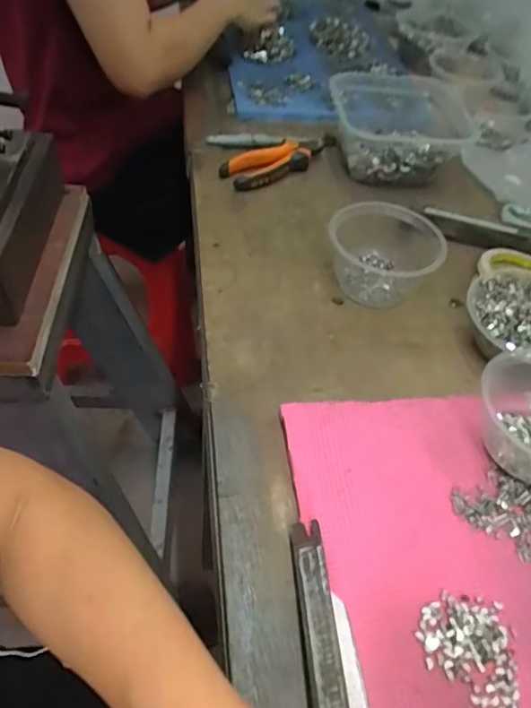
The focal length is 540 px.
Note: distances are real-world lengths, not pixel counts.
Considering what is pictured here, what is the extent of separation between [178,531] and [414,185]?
0.70m

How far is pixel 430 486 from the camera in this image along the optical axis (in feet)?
1.38

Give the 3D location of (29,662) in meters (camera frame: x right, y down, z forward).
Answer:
(-0.210, 0.274, 0.484)

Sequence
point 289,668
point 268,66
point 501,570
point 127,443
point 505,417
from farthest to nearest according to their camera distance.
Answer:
point 127,443
point 268,66
point 505,417
point 501,570
point 289,668

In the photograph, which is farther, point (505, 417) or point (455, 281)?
point (455, 281)

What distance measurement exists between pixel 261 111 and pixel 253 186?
0.22 meters

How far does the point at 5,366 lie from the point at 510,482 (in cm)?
45.5

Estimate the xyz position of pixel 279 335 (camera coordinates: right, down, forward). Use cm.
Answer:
(1.3, -1.7, 51.6)

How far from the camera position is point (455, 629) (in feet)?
1.15

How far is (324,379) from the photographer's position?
49.1 centimetres

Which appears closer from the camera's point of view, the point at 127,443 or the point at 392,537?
the point at 392,537

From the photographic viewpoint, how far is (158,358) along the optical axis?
0.99 meters

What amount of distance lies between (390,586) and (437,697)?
0.07 m

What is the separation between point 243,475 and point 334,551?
3.49 inches

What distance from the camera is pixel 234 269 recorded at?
57.4cm

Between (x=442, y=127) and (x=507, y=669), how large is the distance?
0.67 m

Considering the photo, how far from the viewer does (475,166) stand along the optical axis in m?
0.73

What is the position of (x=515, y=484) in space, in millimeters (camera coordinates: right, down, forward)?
(194, 101, 424)

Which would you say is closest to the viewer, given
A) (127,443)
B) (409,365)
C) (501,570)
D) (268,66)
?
(501,570)

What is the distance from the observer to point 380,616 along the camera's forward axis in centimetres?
35.7

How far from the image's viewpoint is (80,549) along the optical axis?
12.00 inches

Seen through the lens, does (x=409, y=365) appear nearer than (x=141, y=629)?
No

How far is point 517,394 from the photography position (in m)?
0.48
